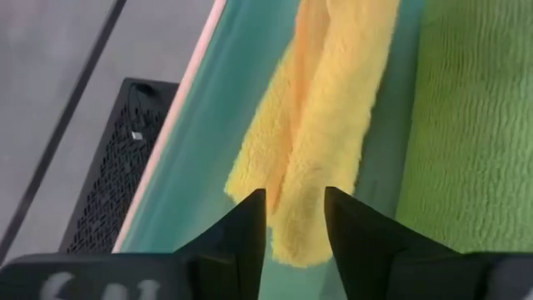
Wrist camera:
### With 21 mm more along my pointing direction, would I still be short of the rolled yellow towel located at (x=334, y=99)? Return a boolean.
True

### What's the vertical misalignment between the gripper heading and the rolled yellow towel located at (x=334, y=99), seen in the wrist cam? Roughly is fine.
Up by 36 mm.

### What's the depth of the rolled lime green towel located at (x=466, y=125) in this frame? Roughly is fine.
About 118 mm.

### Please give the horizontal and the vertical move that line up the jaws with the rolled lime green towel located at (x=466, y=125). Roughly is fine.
Right by 78 mm, up by 26 mm.

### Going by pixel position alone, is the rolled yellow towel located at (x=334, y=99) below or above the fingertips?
Above.

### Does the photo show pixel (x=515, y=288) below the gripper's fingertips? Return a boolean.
True.

